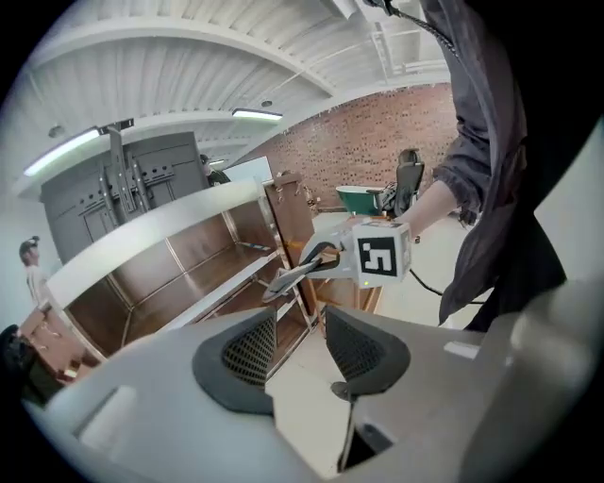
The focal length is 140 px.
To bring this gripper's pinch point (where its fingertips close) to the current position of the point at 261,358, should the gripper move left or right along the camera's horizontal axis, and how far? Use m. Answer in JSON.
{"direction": "left", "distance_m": 0.034}

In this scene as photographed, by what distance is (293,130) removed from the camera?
10.546 feet

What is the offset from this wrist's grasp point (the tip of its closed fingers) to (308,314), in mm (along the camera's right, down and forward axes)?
(27, 401, 693)

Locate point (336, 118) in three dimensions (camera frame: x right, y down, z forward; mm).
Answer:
(745, -2660, 2528)

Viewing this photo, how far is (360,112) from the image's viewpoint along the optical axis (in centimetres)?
222.1

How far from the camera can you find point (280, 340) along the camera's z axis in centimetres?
78.2

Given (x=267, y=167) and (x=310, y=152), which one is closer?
(x=267, y=167)

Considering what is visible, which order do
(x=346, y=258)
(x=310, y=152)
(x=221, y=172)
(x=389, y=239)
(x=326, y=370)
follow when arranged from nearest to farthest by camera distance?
(x=389, y=239), (x=346, y=258), (x=326, y=370), (x=221, y=172), (x=310, y=152)

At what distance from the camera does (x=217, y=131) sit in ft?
9.37

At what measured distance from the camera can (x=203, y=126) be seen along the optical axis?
2.37 m

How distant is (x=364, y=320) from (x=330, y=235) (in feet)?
0.58

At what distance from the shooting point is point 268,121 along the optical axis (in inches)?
130.23

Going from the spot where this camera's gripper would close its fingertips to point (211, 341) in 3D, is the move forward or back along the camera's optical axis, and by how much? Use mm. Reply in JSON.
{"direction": "back", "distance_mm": 63}

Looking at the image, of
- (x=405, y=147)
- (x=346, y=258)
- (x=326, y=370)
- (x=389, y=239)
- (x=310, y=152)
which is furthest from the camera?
(x=310, y=152)

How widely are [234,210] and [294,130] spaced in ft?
12.02

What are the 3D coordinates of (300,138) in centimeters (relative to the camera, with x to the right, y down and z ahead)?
(-4.6, -260.9, 321.6)

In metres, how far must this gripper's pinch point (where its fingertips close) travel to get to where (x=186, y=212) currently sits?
0.39

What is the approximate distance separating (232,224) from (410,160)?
1708 mm

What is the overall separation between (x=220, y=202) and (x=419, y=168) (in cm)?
176.8

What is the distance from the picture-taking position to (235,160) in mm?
4951

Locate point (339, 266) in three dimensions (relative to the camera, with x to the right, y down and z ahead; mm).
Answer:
(63, 46, 238)

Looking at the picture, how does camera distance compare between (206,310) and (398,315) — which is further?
(398,315)

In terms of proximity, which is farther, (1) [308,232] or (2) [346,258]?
(1) [308,232]

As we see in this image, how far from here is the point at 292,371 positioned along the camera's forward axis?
732 millimetres

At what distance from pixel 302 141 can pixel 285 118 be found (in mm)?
891

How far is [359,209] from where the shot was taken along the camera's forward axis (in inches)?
102.40

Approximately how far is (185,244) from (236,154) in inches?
223.78
